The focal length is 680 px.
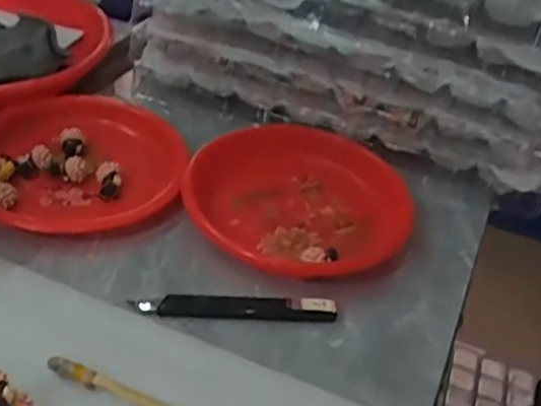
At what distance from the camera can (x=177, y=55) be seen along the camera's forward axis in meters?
0.66

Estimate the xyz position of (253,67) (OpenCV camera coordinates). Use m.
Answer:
(-0.016, -0.126, 0.628)

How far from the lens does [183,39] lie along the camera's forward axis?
650 mm

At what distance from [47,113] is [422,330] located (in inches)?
15.03

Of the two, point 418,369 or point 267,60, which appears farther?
point 267,60

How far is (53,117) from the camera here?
2.004 feet

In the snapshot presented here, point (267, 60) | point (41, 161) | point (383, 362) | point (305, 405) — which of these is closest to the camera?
point (305, 405)

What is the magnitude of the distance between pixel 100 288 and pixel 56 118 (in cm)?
21.5

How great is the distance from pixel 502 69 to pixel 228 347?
32.1 centimetres

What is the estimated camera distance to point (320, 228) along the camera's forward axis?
546mm

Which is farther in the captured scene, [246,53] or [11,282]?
[246,53]

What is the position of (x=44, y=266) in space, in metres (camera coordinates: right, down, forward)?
(-0.161, 0.045, 0.474)

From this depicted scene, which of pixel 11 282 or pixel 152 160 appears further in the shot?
pixel 152 160

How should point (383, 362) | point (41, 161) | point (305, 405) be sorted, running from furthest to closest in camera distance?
point (41, 161), point (383, 362), point (305, 405)

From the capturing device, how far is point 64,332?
424 mm

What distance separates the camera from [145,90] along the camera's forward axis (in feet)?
2.24

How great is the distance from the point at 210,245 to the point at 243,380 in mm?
115

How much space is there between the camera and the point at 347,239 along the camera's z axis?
1.786 feet

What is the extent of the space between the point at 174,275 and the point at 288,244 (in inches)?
3.60

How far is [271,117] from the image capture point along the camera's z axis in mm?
658

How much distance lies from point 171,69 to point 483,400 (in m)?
0.81

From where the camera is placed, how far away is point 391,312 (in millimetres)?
486

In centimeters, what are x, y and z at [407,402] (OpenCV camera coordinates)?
(8.6, 12.5, 42.8)
